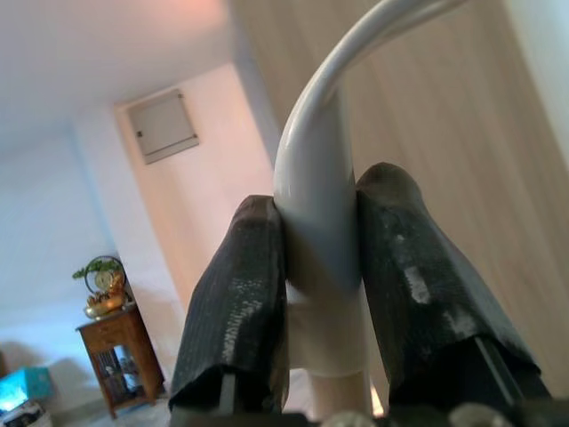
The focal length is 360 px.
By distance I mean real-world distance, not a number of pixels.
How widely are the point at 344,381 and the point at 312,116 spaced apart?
6.8cm

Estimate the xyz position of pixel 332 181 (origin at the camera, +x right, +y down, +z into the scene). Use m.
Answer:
(0.010, -0.005, 0.079)

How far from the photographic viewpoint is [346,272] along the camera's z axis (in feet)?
0.280

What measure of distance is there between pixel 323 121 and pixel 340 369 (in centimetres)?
6.4

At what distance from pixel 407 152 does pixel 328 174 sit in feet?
1.912

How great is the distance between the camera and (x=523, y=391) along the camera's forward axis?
7.5 centimetres

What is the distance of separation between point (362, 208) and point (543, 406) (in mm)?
51

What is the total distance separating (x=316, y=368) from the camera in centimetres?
9.5

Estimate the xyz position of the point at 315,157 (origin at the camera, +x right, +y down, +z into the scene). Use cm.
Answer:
(0.6, -1.0, 7.7)

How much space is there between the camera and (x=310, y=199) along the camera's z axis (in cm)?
7.9

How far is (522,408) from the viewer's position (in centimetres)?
6.8

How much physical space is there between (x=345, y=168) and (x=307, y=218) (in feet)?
0.046

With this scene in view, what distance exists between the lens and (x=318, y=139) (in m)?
0.075

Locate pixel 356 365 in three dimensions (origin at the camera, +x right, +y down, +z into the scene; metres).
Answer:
(0.019, 0.041, 0.093)

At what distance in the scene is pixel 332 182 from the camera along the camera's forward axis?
0.258 feet

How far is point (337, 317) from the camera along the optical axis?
89 millimetres

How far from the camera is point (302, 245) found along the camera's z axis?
0.272 feet

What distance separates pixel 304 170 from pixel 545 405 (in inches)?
2.59
